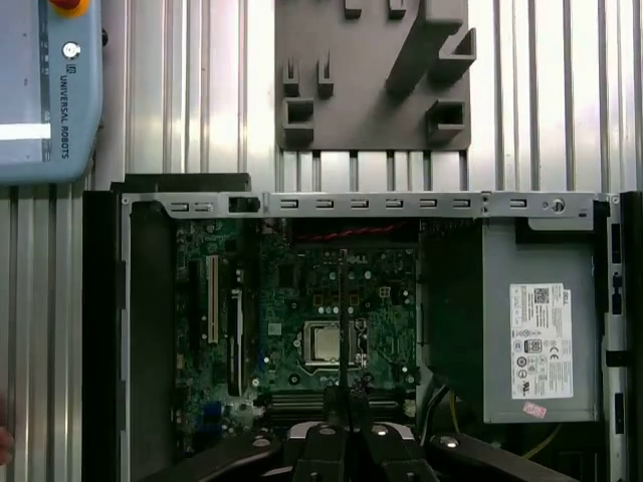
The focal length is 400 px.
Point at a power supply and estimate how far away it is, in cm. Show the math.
Position in the image: (522, 320)
Opposite edges: (513, 220), (513, 422)
Span in pixels = 422 − 220 = 202 px
Actual span ≈ 13.6 cm
Depth = focal length × actual span / span in pixels = 400 × 13.6 / 202 = 26.9 cm
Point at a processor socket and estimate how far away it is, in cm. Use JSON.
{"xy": [324, 341], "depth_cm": 40.0}
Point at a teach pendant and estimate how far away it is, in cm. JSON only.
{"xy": [46, 90], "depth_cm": 38.1}
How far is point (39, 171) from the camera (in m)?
0.38
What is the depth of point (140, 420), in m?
0.30
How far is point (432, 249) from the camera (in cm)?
38.1
